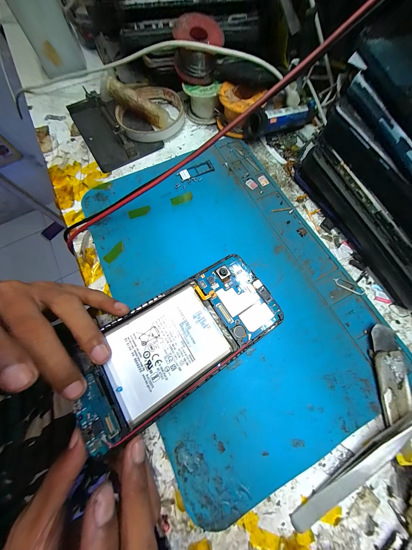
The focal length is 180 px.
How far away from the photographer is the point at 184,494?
11.6cm

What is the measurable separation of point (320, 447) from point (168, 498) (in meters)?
0.109

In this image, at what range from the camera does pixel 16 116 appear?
912 mm

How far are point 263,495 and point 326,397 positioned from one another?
7.7 cm

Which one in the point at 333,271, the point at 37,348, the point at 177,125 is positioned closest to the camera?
the point at 37,348

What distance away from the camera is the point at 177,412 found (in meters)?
0.131

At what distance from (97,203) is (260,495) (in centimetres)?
27.8

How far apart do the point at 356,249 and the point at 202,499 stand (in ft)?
0.761

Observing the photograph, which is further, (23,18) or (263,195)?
(23,18)

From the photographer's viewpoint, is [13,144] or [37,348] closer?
[37,348]

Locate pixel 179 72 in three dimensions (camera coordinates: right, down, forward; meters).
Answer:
(-0.030, -0.231, 0.201)

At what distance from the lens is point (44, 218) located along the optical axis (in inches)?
51.66

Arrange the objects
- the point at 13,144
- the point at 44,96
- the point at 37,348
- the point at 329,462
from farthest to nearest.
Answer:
the point at 13,144, the point at 44,96, the point at 329,462, the point at 37,348

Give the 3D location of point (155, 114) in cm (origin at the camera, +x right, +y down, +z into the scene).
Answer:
(-5.9, -18.9, 20.9)

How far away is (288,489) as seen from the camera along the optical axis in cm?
11.9

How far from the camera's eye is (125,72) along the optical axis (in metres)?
0.212

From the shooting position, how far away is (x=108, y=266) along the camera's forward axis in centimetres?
16.6

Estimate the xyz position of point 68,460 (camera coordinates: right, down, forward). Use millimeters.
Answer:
(-82, 110, 105)

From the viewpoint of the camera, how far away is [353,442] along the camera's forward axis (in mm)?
126

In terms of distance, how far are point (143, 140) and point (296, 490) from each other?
34.4cm

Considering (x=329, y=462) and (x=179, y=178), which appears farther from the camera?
(x=179, y=178)

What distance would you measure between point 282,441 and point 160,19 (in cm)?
41.3

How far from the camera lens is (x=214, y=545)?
0.110 meters
